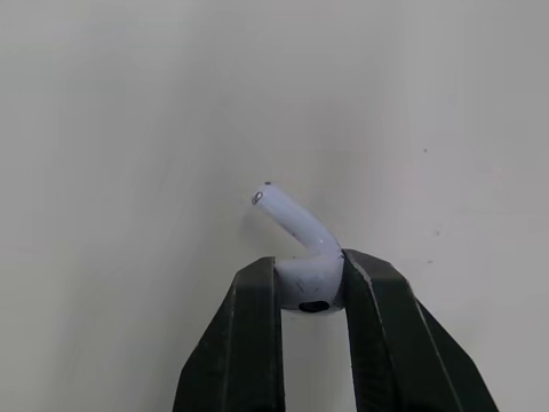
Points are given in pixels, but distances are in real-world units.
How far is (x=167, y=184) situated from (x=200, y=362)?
0.198 feet

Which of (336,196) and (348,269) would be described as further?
(336,196)

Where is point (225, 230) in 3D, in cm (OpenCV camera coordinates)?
(-1.3, 0.7, 12.0)

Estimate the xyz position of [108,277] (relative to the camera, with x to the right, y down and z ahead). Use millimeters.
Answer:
(-44, 19, 117)

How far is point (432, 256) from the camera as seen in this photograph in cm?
13.1

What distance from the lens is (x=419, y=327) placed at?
0.221 ft

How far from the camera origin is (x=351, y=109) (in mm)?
123

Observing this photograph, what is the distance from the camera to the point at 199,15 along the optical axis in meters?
0.11

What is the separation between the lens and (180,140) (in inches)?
4.55

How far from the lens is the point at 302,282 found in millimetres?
91

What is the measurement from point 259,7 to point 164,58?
0.03m

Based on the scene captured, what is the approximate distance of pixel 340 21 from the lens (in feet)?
0.39

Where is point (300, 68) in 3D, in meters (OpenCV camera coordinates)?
(0.007, -0.036, 0.119)

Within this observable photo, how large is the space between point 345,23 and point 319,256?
0.06 m

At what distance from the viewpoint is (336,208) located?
0.409ft

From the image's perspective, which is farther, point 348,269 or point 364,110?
point 364,110

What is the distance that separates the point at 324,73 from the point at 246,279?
66mm

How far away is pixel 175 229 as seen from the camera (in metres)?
0.12
